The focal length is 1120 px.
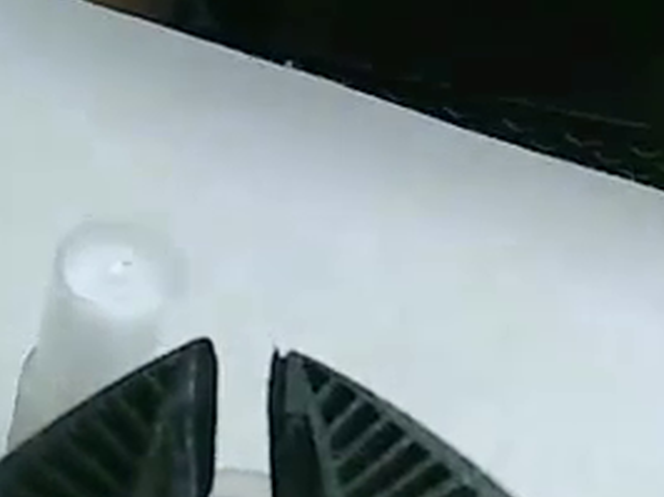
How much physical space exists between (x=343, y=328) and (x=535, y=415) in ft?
0.209

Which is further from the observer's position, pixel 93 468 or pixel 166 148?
pixel 166 148

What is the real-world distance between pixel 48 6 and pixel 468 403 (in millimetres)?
241

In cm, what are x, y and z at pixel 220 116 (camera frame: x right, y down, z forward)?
(-4.1, -4.9, 41.7)

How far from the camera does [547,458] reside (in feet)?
1.071

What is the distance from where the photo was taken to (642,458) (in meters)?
0.331

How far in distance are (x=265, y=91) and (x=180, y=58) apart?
1.47 inches

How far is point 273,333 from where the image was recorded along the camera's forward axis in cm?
34.5

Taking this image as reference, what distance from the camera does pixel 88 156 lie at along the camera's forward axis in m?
0.391

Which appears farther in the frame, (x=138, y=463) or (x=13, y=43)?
(x=13, y=43)

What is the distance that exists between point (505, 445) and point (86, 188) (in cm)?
16.3

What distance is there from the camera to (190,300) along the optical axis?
35.0 cm

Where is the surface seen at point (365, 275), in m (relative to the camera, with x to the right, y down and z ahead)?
(0.011, 0.009, 0.369)

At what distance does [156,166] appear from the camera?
39.2 centimetres

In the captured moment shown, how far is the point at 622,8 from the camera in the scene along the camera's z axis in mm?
545

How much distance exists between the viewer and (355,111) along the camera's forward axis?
43.1cm

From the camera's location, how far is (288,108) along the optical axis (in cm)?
42.7

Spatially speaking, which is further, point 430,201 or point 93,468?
point 430,201

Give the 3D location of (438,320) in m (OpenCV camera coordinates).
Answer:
(0.034, 0.023, 0.360)

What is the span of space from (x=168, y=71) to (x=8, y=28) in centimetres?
6.6

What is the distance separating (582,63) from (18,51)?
289 mm
